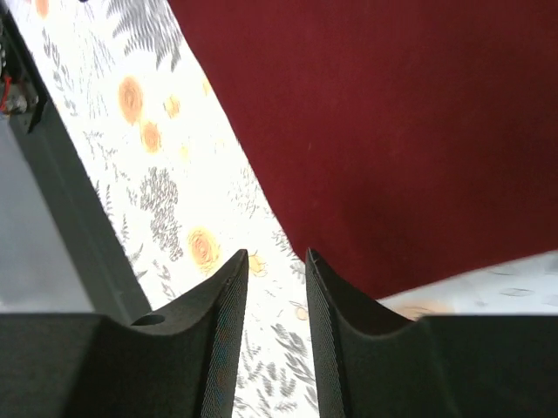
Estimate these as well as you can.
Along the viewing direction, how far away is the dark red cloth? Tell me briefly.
Looks like 16.8 centimeters.
